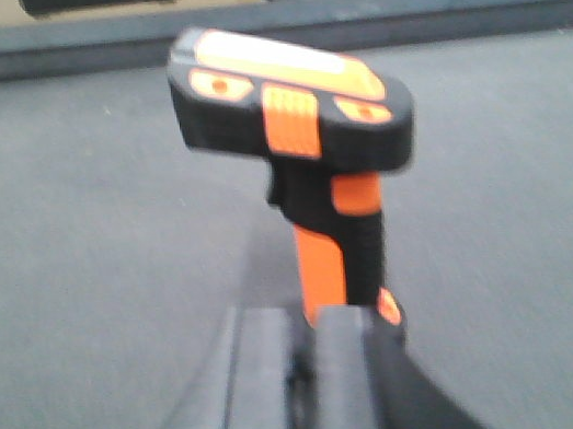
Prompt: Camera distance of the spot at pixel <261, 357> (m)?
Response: The depth of the spot at pixel <261, 357> is 0.097 metres.

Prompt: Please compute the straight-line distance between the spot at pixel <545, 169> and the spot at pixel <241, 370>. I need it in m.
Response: From the spot at pixel <545, 169> to the spot at pixel <241, 370> it is 0.441 metres.

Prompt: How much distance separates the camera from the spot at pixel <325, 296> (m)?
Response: The spot at pixel <325, 296> has a depth from the camera of 0.263 metres.

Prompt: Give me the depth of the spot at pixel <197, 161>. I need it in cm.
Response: The range from the camera to the spot at pixel <197, 161> is 54.5 centimetres.

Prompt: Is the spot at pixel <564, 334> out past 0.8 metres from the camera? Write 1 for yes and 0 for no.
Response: 0

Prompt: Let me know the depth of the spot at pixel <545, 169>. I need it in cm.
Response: Measured from the camera, the spot at pixel <545, 169> is 46.5 centimetres away.

